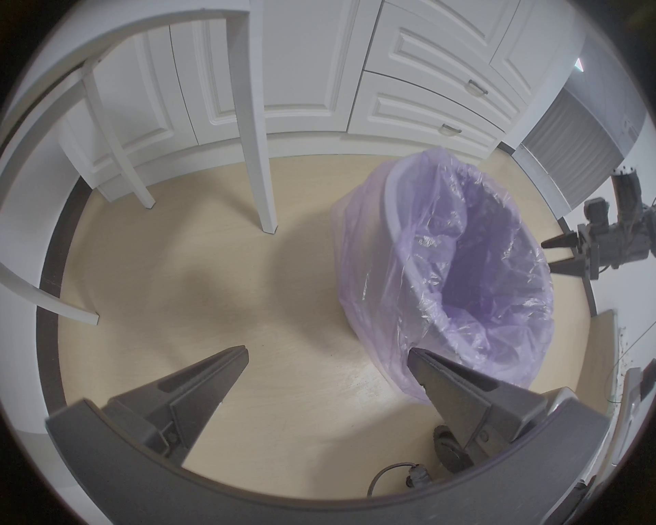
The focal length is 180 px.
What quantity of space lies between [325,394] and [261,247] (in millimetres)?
296

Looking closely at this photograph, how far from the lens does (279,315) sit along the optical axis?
0.297m

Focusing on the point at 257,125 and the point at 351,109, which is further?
the point at 351,109

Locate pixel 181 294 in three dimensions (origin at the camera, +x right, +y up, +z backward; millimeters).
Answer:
(-278, -60, -278)

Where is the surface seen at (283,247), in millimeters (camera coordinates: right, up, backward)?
(-89, 32, -352)

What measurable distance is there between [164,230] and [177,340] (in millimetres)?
259

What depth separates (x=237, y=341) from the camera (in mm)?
266

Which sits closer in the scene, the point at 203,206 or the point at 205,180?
the point at 203,206

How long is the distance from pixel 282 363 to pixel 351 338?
0.127m

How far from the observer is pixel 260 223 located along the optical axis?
367 millimetres

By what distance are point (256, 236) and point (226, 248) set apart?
0.224 ft

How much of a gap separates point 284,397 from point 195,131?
59.0 cm

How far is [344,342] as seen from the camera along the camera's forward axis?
0.295 m

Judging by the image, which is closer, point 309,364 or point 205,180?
point 309,364

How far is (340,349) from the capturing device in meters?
0.288

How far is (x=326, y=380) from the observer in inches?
10.36

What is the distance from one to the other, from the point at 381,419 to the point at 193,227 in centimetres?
54.5

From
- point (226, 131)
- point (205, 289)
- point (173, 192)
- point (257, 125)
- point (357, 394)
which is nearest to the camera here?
point (257, 125)

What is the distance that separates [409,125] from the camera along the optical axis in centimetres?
44.4

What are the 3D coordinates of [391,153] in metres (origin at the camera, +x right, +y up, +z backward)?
(0.229, 0.393, -0.554)

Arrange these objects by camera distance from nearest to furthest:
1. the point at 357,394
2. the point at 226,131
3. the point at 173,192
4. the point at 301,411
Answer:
the point at 301,411, the point at 357,394, the point at 226,131, the point at 173,192

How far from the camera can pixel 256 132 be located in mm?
167

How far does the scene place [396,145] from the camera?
521 mm
